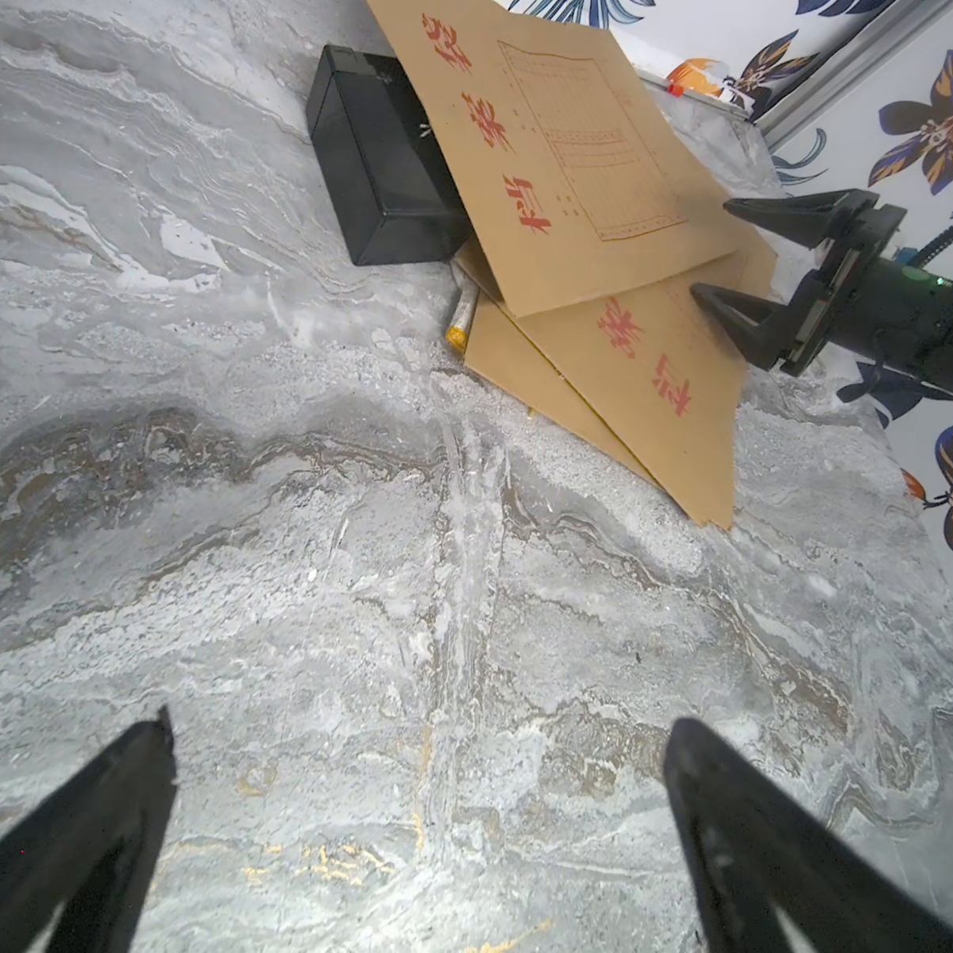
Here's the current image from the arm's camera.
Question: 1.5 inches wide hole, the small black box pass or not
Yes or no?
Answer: No

